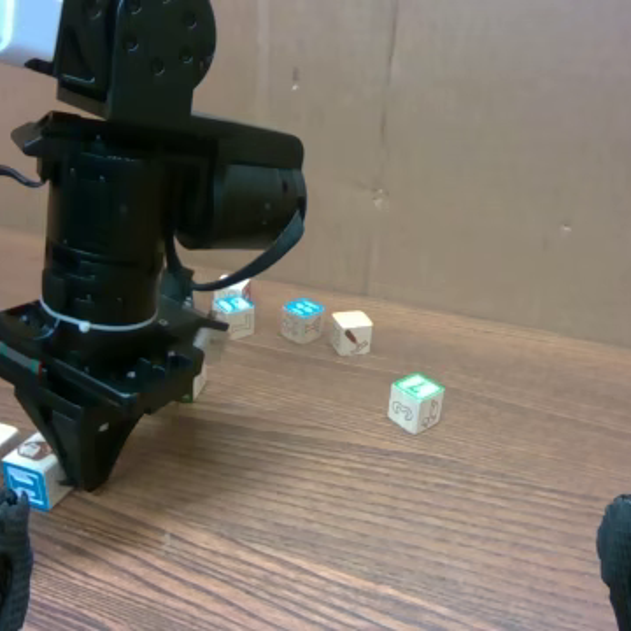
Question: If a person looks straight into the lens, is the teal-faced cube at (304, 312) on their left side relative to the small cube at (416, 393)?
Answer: no

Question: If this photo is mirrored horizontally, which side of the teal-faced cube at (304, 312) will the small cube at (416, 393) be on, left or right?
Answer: left

